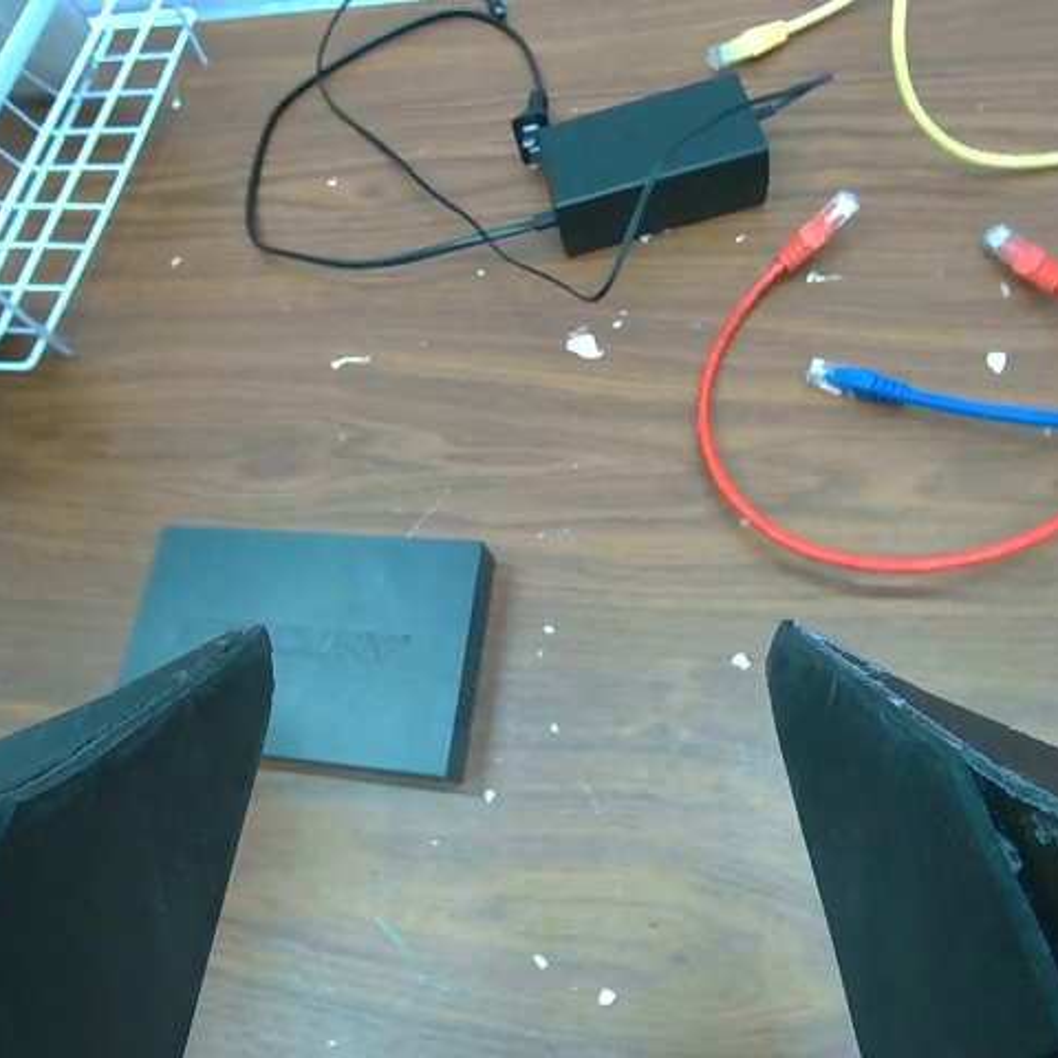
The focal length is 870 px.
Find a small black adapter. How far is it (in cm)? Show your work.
Pixel: (598, 159)
Edges: (551, 194), (763, 133)
Span in pixels = √((763 - 551)² + (194 - 133)²) = 221 px
True span ≈ 10.4 cm
Depth = focal length × true span / span in pixels = 870 × 10.4 / 221 = 40.9 cm
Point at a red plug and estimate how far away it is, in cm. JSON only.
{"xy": [1003, 243], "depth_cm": 39.1}
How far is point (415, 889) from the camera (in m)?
0.35
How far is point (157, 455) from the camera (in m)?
0.46
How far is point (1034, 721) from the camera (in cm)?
32.4
